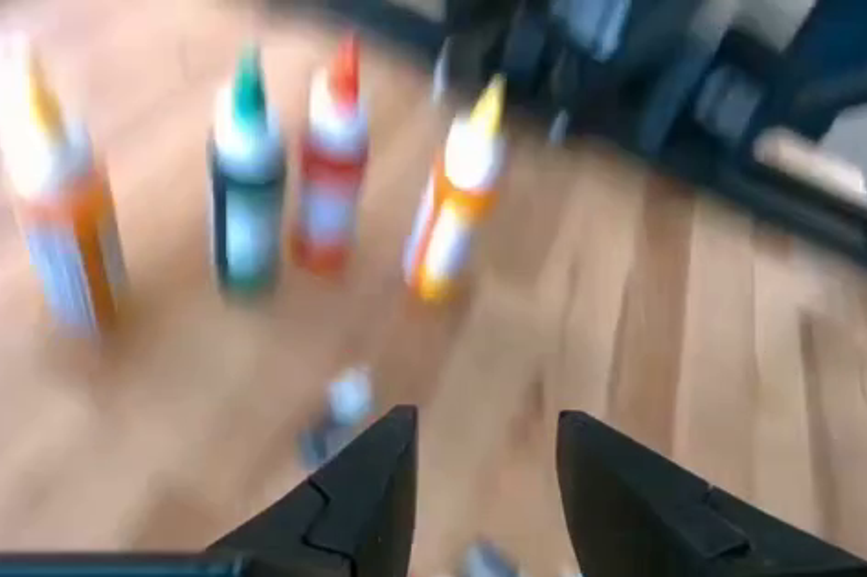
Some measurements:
Measured at the fingertips, my distance to the small bottle at column 463, row 181 is 0.198 m.
The left/right displacement of the larger orange-yellow bottle at column 59, row 182 relative to the tool tip is 0.151 m to the left.
In the gripper's camera frame, the direction toward the larger orange-yellow bottle at column 59, row 182 is up.
Measured from the camera, the larger orange-yellow bottle at column 59, row 182 is 0.215 m away.
